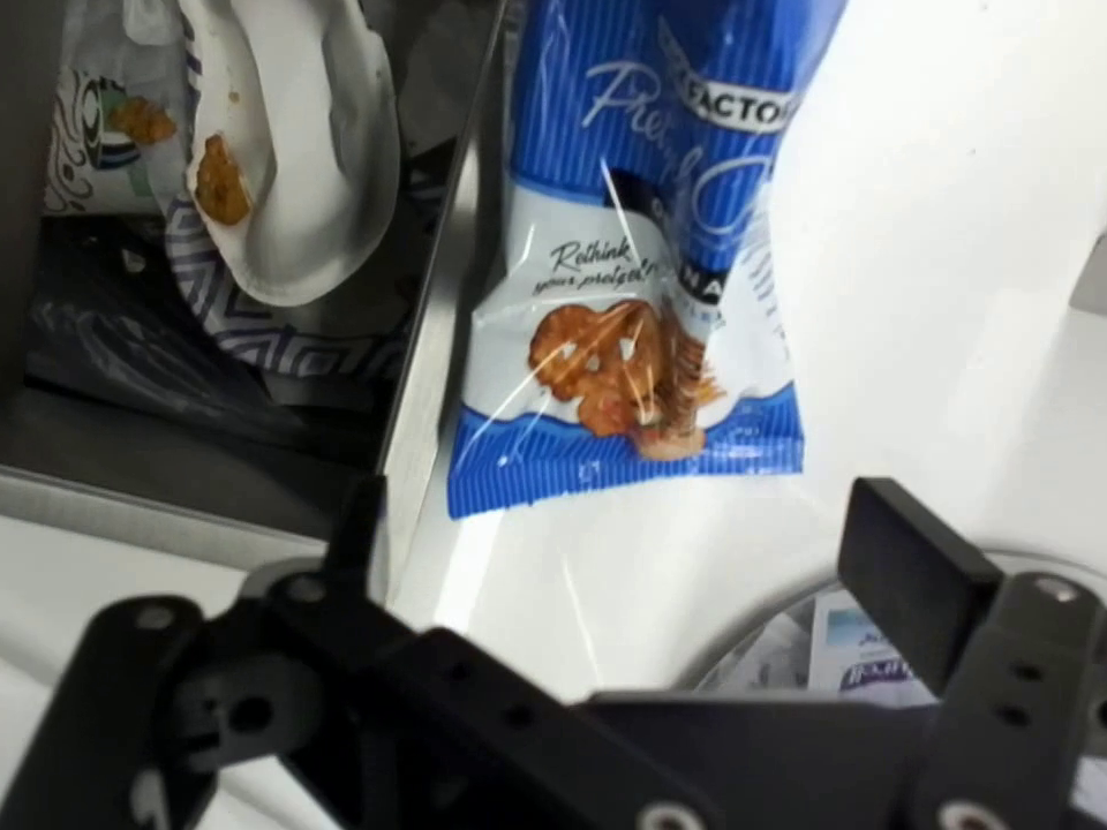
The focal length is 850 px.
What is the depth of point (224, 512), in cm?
29.9
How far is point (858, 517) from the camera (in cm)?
15.5
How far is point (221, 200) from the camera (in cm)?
41.3
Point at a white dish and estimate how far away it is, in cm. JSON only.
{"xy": [288, 59], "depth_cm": 35.5}
